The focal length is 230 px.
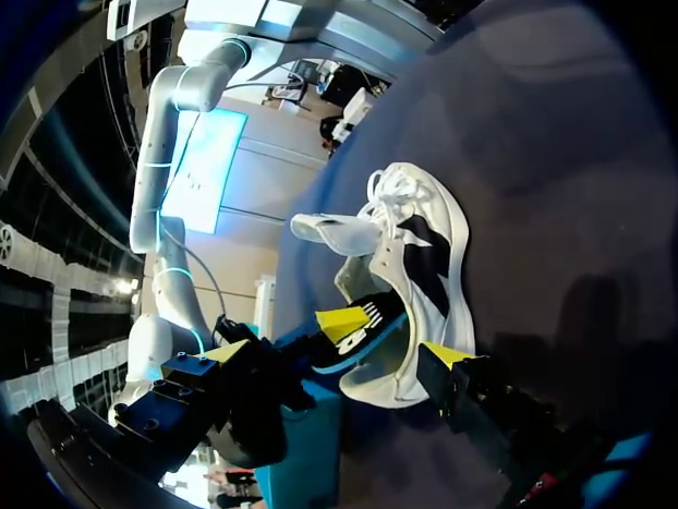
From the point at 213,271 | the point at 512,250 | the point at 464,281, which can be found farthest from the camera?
the point at 213,271

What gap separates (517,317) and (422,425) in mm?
167

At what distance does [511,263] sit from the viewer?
0.559ft

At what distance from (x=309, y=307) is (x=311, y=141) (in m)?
2.70

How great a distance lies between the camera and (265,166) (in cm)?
239.5

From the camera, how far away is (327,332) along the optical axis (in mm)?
171

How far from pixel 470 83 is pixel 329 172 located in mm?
492

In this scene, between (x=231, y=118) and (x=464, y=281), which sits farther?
(x=231, y=118)

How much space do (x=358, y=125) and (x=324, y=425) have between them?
691 mm

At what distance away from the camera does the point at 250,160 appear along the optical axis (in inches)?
91.61

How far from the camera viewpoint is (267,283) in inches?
68.10

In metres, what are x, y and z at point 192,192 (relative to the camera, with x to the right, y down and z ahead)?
(-1.187, -0.511, 1.552)

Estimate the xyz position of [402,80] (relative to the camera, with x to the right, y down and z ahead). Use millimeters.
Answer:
(140, -381, 383)

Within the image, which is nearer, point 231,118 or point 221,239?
point 231,118

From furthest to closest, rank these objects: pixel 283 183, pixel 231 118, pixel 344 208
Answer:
pixel 283 183 > pixel 231 118 > pixel 344 208

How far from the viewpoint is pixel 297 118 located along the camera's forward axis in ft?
8.97

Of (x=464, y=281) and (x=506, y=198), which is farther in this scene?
(x=464, y=281)

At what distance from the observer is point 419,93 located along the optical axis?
0.33 metres

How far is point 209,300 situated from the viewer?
192.4cm

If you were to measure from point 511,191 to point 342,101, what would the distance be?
108.31 inches

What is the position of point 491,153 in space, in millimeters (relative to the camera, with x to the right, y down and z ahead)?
(172, -115, 201)

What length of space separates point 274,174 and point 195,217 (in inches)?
43.25

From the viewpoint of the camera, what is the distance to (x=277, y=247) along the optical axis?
2301 millimetres
